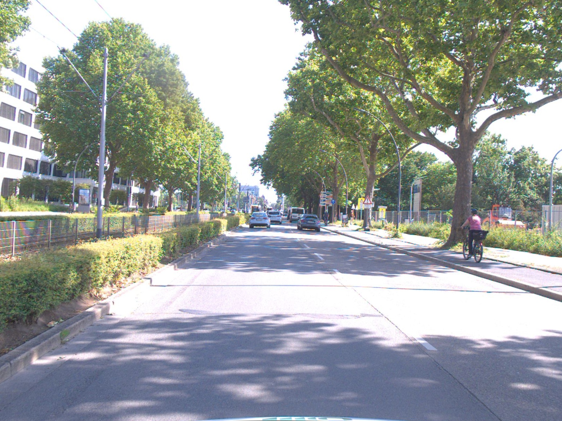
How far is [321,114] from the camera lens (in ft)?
151

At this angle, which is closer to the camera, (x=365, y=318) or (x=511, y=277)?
(x=365, y=318)

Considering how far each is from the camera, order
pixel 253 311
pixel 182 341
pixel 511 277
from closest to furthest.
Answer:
pixel 182 341
pixel 253 311
pixel 511 277

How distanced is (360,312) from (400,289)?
349 cm

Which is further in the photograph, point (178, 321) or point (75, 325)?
point (178, 321)

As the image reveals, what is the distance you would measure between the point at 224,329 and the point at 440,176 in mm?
73814

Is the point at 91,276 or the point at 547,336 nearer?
the point at 547,336

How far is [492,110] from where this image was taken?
25126 mm

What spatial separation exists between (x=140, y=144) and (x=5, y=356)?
6659cm

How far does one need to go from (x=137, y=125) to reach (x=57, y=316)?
217ft

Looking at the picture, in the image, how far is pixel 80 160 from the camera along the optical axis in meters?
73.5

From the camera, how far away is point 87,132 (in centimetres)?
6830

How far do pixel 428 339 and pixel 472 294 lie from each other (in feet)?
18.1

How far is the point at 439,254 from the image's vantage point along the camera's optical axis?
2344 centimetres

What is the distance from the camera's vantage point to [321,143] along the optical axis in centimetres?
6928

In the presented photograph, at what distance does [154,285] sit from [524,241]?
20928mm

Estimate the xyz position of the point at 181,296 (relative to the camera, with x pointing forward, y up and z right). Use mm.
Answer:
(10476, -1519, -1843)

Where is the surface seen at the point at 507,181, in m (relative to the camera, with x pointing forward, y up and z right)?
(73.58, 3.59, 29.32)

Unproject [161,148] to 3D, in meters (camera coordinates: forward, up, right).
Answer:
(73.21, 7.65, -15.47)

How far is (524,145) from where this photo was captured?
78.0 metres

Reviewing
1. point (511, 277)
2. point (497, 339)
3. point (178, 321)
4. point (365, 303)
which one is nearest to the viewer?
point (497, 339)

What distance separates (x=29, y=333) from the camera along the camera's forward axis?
6.34 meters

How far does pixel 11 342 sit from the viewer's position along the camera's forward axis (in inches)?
234
